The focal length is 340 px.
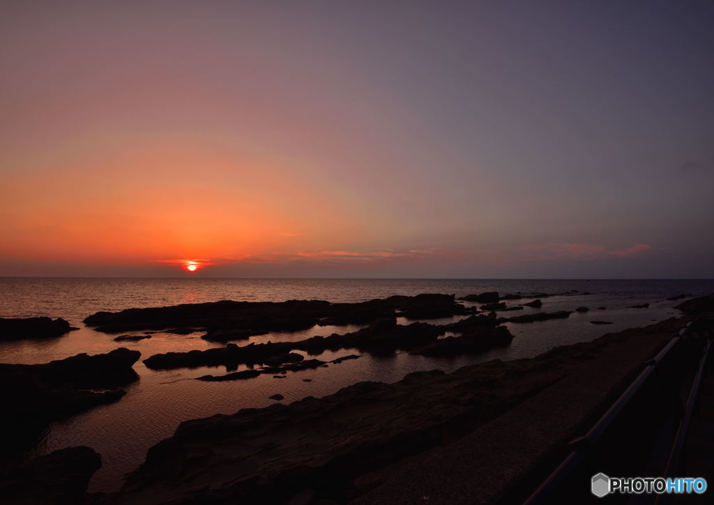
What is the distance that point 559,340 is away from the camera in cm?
3102

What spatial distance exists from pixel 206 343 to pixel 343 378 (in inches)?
725

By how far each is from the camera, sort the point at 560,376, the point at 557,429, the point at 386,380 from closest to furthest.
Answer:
the point at 557,429, the point at 560,376, the point at 386,380

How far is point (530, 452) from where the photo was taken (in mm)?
5426

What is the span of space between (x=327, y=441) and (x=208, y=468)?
2.98 meters

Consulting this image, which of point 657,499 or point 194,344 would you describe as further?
point 194,344

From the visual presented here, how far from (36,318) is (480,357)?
46392mm

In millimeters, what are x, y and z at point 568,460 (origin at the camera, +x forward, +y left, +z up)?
(2232, -1393, -1365)

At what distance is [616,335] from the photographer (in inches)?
871

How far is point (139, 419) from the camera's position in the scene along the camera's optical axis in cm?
1423

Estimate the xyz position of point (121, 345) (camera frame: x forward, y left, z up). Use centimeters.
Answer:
(3102, 2152, -851)

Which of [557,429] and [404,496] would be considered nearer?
[404,496]

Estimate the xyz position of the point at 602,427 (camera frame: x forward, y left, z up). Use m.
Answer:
(2.63, -1.91, -1.36)

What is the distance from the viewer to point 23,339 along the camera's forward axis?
34.9m

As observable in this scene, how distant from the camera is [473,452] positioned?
556cm

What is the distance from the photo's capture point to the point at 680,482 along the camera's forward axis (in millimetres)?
3477

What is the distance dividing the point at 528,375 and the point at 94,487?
42.9 ft

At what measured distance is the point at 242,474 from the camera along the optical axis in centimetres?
791

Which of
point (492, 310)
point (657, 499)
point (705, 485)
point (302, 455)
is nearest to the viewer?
point (657, 499)

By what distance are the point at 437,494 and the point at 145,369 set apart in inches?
961

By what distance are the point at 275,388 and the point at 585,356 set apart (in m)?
14.7

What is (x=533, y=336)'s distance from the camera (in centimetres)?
3306

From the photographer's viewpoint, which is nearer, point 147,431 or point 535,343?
point 147,431
